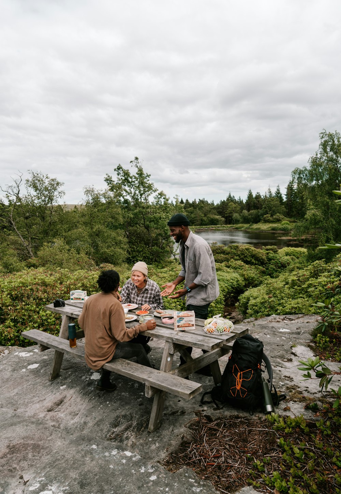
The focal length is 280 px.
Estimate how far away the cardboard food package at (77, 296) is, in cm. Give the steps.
Endpoints: (70, 296), (86, 296)
Actual size ≈ 28.3 cm
Apparent size = 86 - 70 = 16 px
Distance = focal length * actual size / apparent size = 280 * 28.3 / 16 = 495.2 cm
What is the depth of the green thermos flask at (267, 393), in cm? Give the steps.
Endpoints: (262, 377), (267, 413)
Actual size ≈ 38.4 cm
Apparent size = sqrt((267 - 262)^2 + (413 - 377)^2) = 36 px
Distance = focal length * actual size / apparent size = 280 * 38.4 / 36 = 298.7 cm
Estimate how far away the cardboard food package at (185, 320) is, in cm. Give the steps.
Endpoints: (173, 320), (195, 320)
Actual size ≈ 26.0 cm
Apparent size = 195 - 173 = 22 px
Distance = focal length * actual size / apparent size = 280 * 26.0 / 22 = 330.9 cm
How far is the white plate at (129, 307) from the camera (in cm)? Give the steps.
Endpoints: (122, 305), (138, 305)
Actual size ≈ 25.0 cm
Apparent size = 138 - 122 = 16 px
Distance = focal length * actual size / apparent size = 280 * 25.0 / 16 = 437.5 cm
